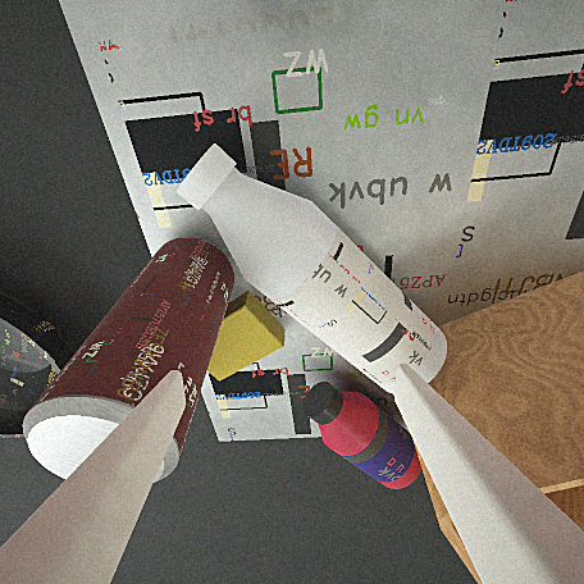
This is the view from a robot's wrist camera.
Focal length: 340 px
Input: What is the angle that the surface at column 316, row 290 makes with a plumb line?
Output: 82 degrees
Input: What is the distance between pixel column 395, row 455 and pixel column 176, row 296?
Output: 8.4 in
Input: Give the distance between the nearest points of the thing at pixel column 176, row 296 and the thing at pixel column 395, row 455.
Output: 4.0 in
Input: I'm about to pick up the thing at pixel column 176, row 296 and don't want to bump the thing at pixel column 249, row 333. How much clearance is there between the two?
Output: 0.2 in
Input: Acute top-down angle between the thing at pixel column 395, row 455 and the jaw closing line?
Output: 47 degrees
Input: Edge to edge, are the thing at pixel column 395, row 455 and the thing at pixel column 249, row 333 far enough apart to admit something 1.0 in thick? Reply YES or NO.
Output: YES
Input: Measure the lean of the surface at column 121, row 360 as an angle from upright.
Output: 0 degrees
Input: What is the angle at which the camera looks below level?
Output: 58 degrees
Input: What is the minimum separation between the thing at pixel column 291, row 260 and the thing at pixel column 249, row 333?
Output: 0.9 in
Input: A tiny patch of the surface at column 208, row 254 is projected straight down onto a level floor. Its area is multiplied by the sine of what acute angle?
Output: 0 degrees
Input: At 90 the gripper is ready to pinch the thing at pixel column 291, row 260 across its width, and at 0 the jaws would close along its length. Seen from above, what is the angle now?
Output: 45 degrees
